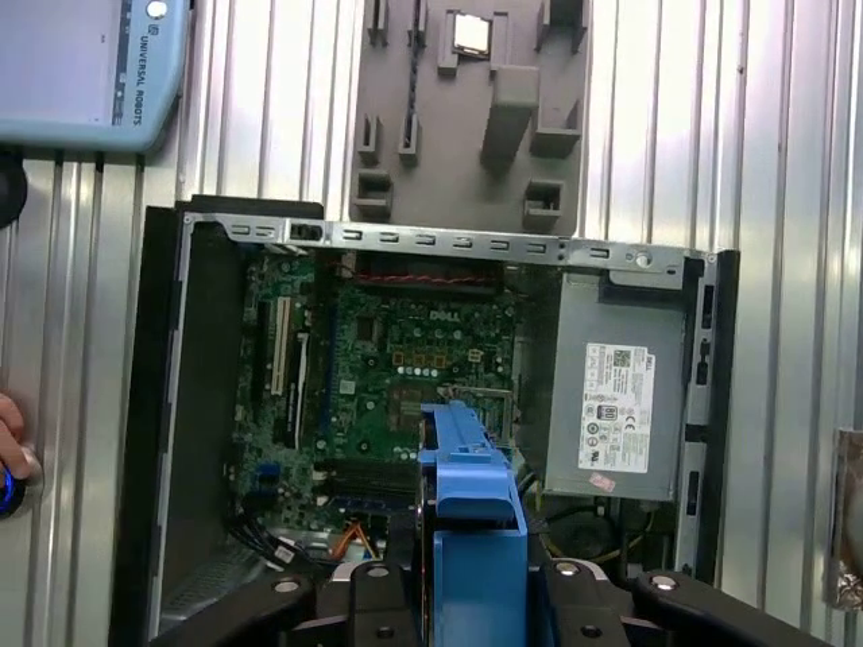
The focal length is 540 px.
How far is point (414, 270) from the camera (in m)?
0.332
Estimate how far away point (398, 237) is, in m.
0.320
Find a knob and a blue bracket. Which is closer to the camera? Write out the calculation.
Knob: at (24, 492), depth ≈ 48.3 cm
Blue bracket: at (480, 533), depth ≈ 12.3 cm
Comparison: 12.3 < 48.3
Answer: blue bracket
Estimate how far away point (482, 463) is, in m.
0.139
